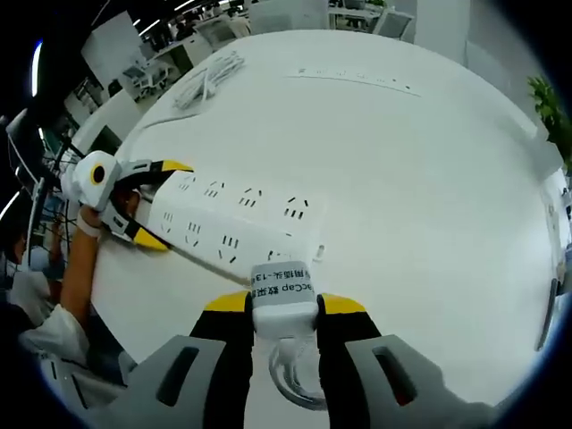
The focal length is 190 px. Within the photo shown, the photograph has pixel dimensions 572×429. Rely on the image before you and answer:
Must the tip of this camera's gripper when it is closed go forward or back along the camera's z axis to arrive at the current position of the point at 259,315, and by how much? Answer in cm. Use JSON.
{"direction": "back", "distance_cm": 4.3}

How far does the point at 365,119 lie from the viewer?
0.781ft

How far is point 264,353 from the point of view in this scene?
0.468ft

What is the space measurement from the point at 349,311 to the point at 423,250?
0.430ft

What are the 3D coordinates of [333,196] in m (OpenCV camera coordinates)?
(0.052, -0.019, 0.197)

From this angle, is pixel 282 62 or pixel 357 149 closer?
pixel 357 149

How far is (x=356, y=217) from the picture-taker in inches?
7.20

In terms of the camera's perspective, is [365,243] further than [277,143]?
No

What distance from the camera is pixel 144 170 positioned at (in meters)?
0.218

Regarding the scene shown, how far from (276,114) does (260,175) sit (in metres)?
0.120

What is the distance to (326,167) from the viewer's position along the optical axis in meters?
0.213

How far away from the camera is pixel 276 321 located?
0.085m

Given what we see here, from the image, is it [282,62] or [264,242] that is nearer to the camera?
[264,242]

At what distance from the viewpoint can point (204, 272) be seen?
18.6cm

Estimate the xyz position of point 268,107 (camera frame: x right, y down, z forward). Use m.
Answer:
(-0.028, -0.178, 0.282)

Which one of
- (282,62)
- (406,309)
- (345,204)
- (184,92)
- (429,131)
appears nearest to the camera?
(406,309)

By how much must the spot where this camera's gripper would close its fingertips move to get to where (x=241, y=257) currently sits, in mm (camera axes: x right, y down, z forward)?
(-49, -18, 28)

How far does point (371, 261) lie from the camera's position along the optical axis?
163mm

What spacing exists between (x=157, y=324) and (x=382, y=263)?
26.9cm

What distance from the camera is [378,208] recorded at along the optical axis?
0.182 m

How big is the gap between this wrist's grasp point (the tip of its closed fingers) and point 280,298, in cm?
3.9

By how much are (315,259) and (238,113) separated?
0.886 ft

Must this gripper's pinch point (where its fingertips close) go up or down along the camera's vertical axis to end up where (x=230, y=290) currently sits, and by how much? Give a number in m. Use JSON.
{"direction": "down", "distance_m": 0.022}

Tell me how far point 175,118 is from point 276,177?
0.321 metres

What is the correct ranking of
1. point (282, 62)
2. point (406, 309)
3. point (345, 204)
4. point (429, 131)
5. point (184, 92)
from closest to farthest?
1. point (406, 309)
2. point (345, 204)
3. point (429, 131)
4. point (184, 92)
5. point (282, 62)

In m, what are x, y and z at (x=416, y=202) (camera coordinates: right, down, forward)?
(0.147, -0.013, 0.176)

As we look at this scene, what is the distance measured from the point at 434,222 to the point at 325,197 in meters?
0.132
